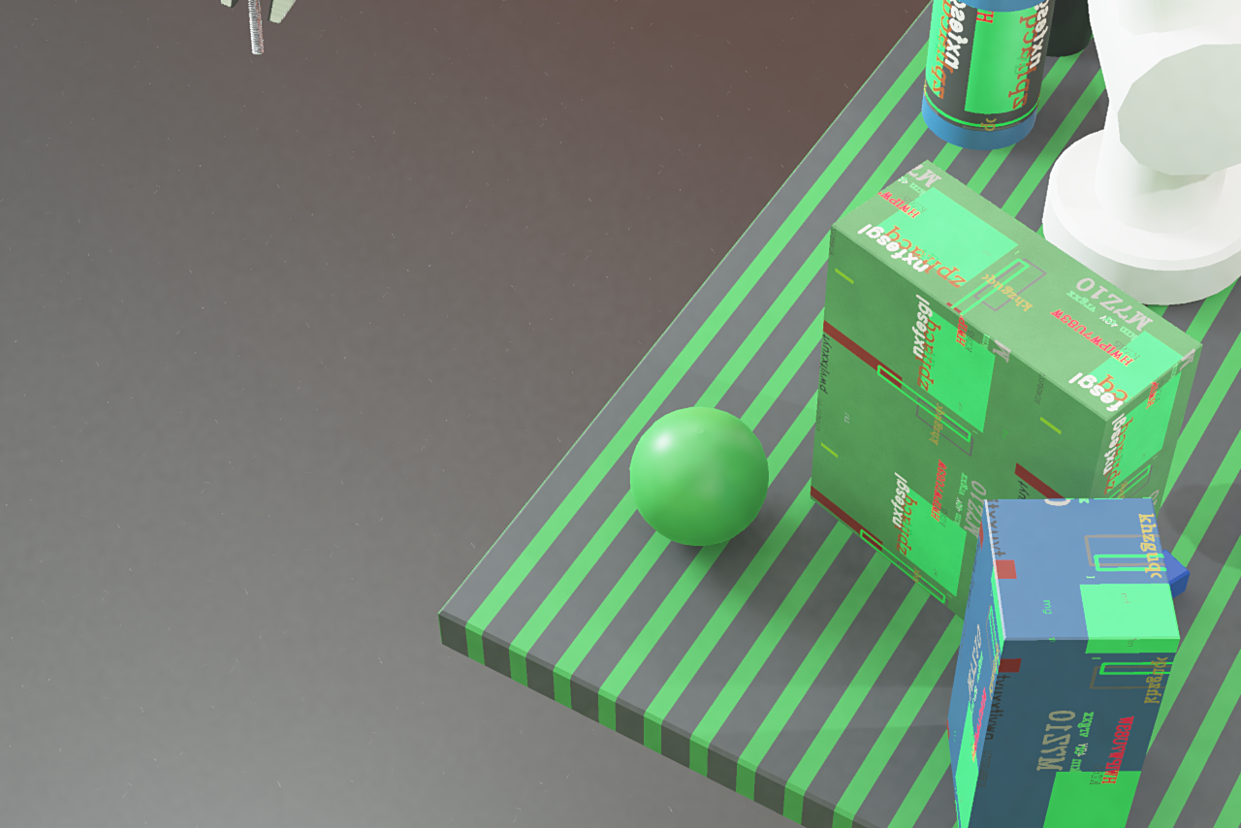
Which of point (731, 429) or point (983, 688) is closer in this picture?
point (983, 688)

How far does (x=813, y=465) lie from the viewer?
1.166 meters

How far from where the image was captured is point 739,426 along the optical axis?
3.734 ft

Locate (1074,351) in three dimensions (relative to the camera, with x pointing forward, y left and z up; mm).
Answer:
(984, -196, 27)

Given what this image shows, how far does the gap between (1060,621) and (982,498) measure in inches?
5.81

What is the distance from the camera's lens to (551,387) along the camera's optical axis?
8.108 feet

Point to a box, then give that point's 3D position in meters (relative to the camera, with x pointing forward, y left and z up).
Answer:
[1060, 663], at (0.930, -0.179, -0.102)

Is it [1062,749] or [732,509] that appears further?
[732,509]

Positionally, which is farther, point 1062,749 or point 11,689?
point 11,689

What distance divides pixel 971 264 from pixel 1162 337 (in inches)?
3.56

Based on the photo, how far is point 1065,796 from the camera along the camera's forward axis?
1.006 meters

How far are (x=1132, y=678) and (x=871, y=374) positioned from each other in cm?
21.1

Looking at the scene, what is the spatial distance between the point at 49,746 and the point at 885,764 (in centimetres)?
129.5

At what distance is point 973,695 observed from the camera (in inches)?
39.47

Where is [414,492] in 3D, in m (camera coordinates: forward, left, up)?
(2.378, 0.215, -0.081)

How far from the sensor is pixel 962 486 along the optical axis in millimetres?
1070

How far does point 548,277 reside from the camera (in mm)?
2581

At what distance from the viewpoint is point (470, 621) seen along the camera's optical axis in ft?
3.734
